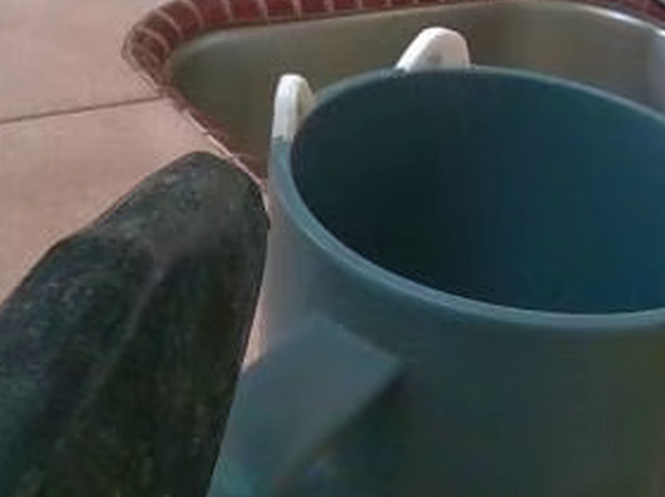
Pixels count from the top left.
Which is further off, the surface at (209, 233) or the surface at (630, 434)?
the surface at (630, 434)

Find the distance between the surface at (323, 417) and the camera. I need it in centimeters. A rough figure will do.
about 12 centimeters

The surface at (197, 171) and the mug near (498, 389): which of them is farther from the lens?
the mug near (498, 389)

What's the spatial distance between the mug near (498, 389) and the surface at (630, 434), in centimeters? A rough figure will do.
about 2 centimeters

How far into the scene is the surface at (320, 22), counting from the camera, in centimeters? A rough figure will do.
about 50 centimeters

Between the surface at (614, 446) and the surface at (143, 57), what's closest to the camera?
the surface at (614, 446)

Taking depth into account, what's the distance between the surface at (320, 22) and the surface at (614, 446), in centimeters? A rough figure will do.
about 40 centimeters

